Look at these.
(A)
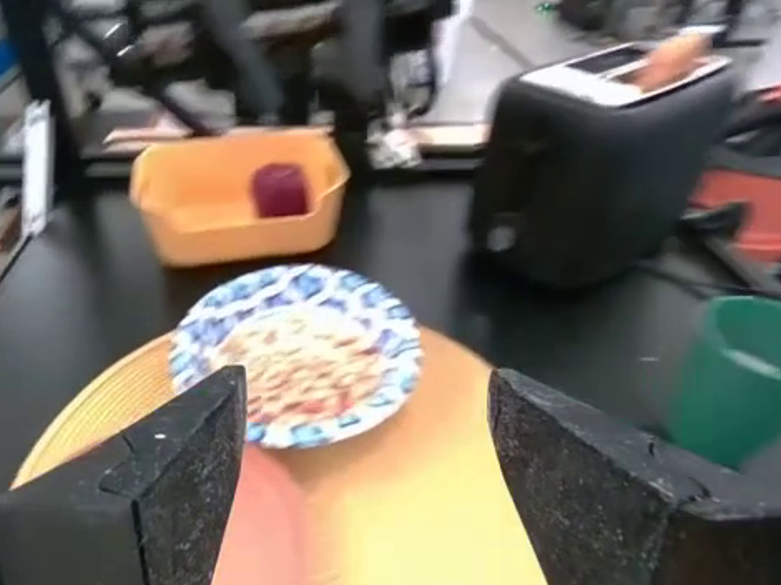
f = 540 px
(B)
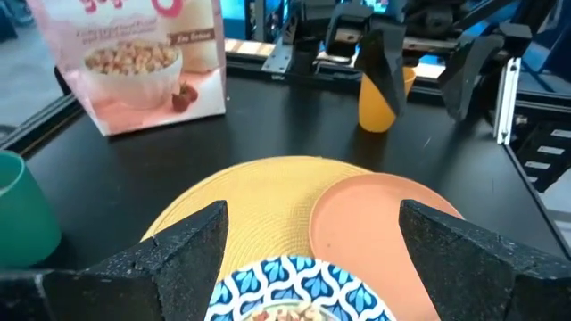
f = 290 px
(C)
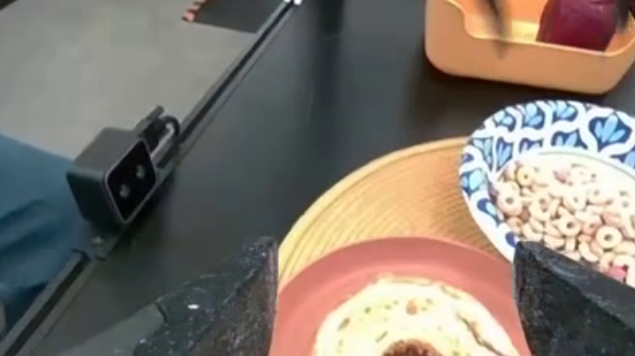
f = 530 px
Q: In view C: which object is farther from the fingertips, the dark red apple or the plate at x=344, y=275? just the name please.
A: The dark red apple
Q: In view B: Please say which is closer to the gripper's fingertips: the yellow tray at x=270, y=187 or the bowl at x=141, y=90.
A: The yellow tray
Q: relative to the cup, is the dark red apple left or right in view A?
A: Left
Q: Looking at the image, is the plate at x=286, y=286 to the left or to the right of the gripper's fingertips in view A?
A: Left
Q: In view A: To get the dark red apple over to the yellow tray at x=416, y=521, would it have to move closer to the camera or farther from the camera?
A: Closer
